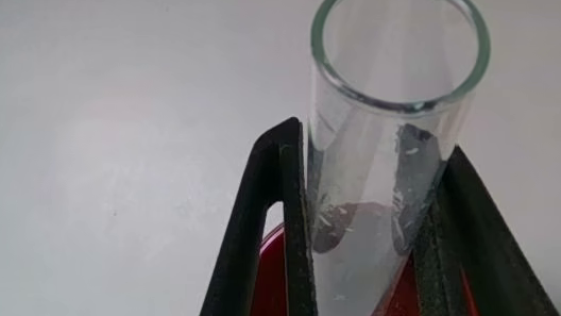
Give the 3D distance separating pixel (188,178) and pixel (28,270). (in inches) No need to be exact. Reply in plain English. In the real scene, pixel (188,178) and pixel (28,270) are separated by 4 inches, point to point.
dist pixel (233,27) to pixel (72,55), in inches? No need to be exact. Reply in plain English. In the real scene, pixel (233,27) and pixel (72,55) are separated by 3 inches, point to point.
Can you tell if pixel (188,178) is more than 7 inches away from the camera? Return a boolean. True
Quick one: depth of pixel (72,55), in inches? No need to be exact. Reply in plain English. Looking through the camera, pixel (72,55) is about 14 inches away.
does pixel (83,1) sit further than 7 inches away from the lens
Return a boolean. True
